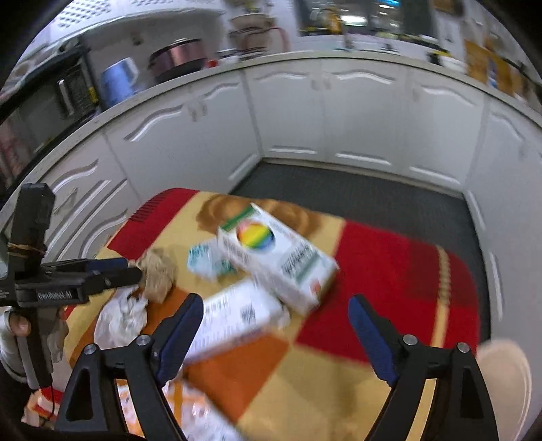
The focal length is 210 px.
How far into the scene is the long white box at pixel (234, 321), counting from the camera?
roughly 0.168 metres
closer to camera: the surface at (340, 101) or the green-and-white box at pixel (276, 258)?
the green-and-white box at pixel (276, 258)
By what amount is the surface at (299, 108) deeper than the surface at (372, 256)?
roughly 0.794 metres
